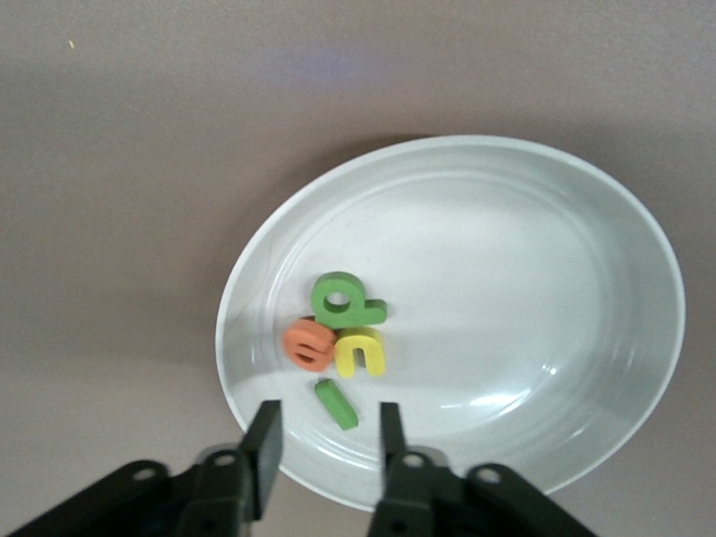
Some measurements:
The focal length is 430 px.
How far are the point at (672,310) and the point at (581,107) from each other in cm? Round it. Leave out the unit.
9

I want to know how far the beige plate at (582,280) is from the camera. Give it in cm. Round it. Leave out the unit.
19

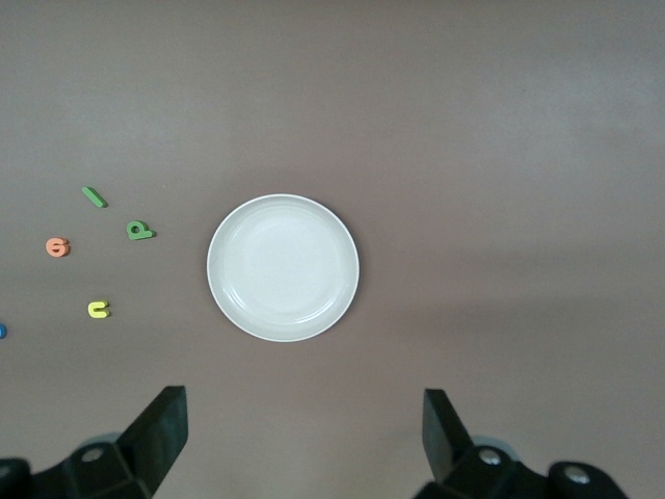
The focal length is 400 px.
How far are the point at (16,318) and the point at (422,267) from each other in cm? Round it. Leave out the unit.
58

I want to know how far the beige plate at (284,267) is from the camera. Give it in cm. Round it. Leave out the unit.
55

